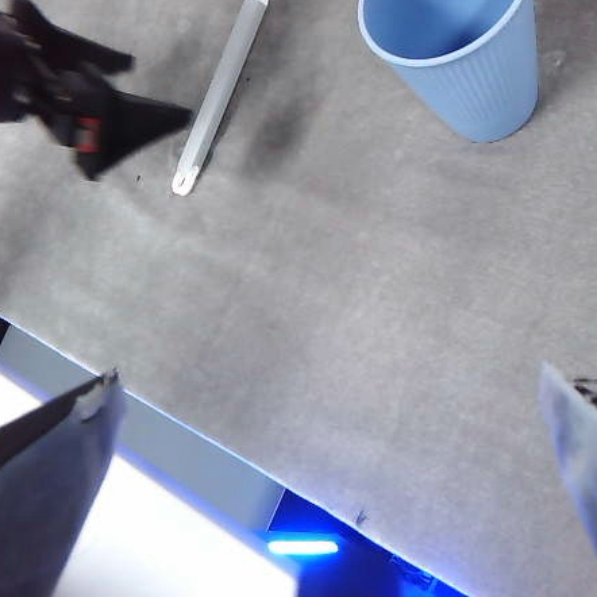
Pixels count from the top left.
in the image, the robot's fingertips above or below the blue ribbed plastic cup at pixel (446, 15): Below.
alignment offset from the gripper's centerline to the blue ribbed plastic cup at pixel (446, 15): Right: 6.2 centimetres, up: 8.2 centimetres.
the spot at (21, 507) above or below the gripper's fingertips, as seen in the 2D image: Below.
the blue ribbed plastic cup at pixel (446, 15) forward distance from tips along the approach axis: 26.2 centimetres.
